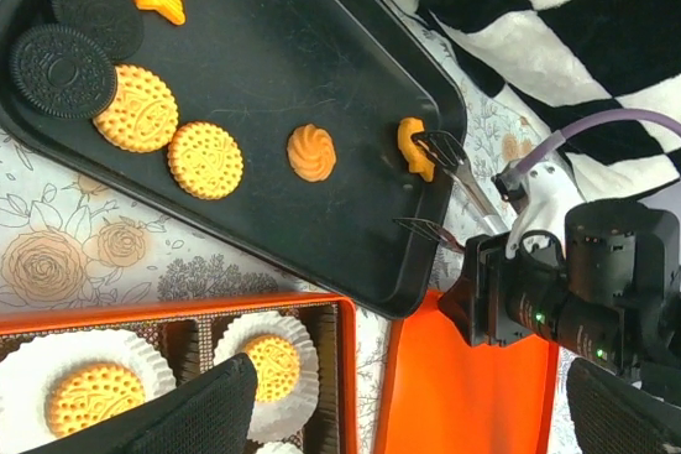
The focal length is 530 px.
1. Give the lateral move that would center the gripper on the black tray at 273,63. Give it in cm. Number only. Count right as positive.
-11
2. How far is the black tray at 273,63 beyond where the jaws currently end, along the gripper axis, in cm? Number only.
30
